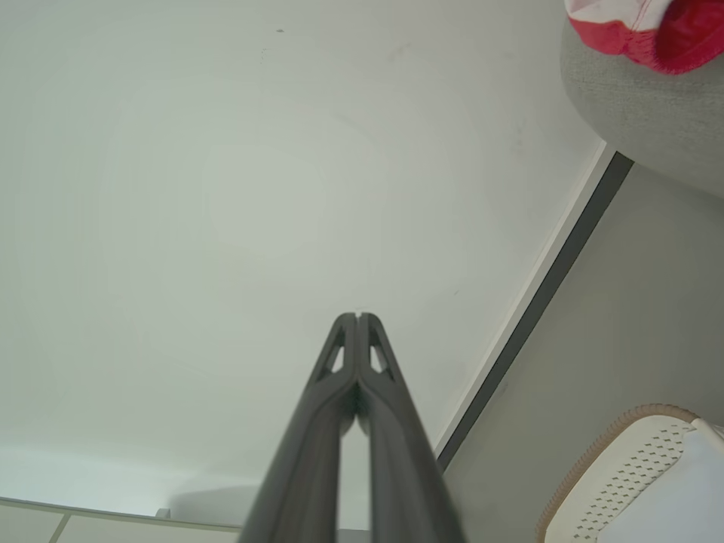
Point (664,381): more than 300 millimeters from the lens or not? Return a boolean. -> true
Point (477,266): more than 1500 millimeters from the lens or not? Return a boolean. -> false
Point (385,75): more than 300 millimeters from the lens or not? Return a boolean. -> true
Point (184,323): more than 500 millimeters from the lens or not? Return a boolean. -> true
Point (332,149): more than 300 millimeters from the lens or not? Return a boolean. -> true
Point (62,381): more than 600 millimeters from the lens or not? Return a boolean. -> true
